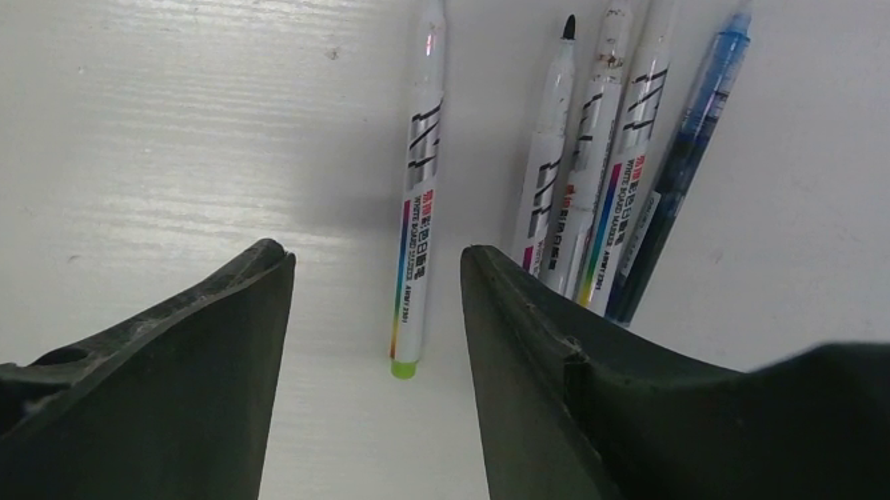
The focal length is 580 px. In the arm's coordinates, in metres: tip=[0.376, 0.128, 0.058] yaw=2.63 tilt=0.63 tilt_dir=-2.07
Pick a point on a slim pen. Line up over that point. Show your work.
Slim pen: pixel (715, 78)
Going straight down, the gripper lands at: (378, 203)
Offset right in the image ≈ 0.103 m
Offset up in the image ≈ 0.043 m
Image right, in the arm's axes = (cos(yaw), sin(yaw)) = (cos(2.63), sin(2.63)) = (-0.872, 0.490)
Image up, in the arm's axes = (-sin(yaw), cos(yaw)) = (-0.490, -0.872)
Move = offset right · image right + offset up · image up = 0.103 · (-0.872, 0.490) + 0.043 · (-0.490, -0.872) = (-0.111, 0.013) m
New position = tip + move = (0.376, 0.128) + (-0.111, 0.013) = (0.265, 0.141) m
Length of the move = √((-0.111)² + 0.013²) = 0.112 m
Lined up to begin with (within 0.02 m)? 0.112 ≥ 0.02, so no
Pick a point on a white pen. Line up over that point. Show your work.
White pen: pixel (414, 267)
Going straight down, the gripper lands at: (378, 203)
Offset right in the image ≈ 0.011 m
Offset up in the image ≈ -0.020 m
Image right, in the arm's axes = (cos(yaw), sin(yaw)) = (cos(2.63), sin(2.63)) = (-0.872, 0.490)
Image up, in the arm's axes = (-sin(yaw), cos(yaw)) = (-0.490, -0.872)
Move = offset right · image right + offset up · image up = 0.011 · (-0.872, 0.490) + (-0.020) · (-0.490, -0.872) = (0.000, 0.023) m
New position = tip + move = (0.376, 0.128) + (0.000, 0.023) = (0.376, 0.151) m
Length of the move = √(0.000² + 0.023²) = 0.023 m
Lined up to begin with (within 0.02 m)? 0.023 ≥ 0.02, so no
